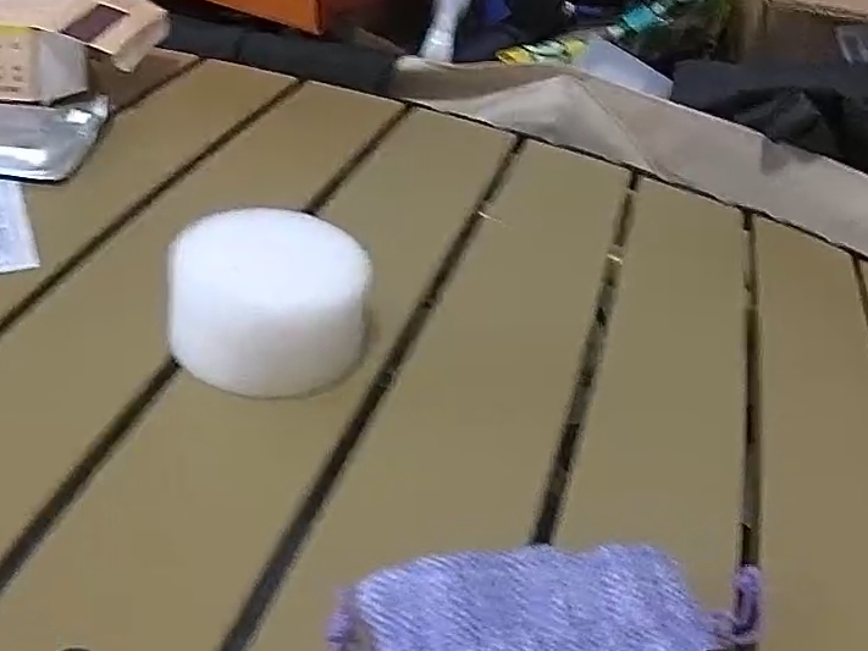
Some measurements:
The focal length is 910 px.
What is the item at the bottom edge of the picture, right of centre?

A fuzzy purple fabric item

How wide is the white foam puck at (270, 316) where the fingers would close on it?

5.9 centimeters.

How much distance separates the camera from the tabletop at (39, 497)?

22.4 centimeters.

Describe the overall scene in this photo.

A white, round, thick disc sits on a tan surface crossed by dark gaps between its slats. A fuzzy purple fabric item is at the bottom edge, and assorted clutter, including a cardboard box and dark cloth, lines the far side.

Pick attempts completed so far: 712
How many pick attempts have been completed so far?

So far, 712 pick attempts have been completed.

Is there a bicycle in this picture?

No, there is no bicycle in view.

